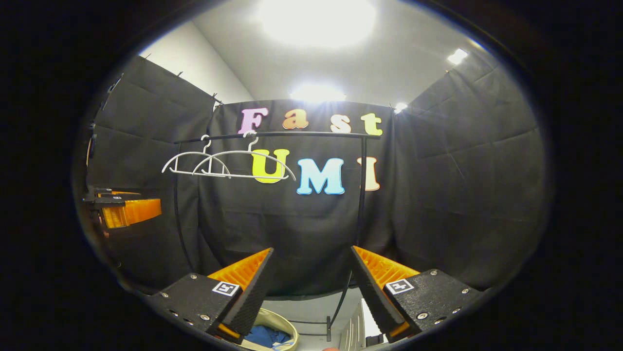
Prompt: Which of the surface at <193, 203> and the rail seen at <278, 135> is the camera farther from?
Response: The surface at <193, 203>.

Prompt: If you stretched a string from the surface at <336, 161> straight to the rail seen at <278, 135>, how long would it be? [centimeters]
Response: 70.4cm.

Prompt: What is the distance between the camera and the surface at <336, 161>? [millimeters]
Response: 1162mm.

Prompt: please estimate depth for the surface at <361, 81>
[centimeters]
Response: 224.0cm.

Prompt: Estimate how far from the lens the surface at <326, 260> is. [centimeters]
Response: 101.4cm.

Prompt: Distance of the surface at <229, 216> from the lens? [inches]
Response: 41.8in.

